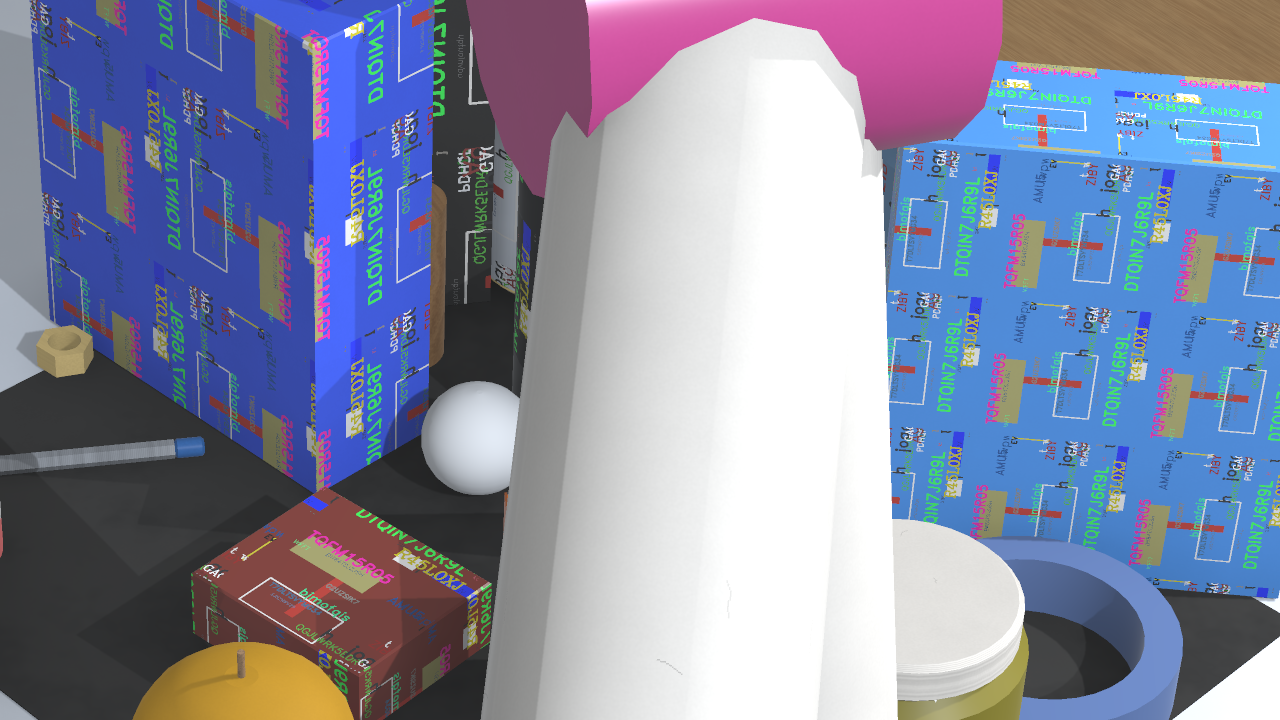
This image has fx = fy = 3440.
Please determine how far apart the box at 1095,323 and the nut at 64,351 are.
0.41 meters.
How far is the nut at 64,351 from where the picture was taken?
1.34 meters.
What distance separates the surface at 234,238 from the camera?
1.26 meters.
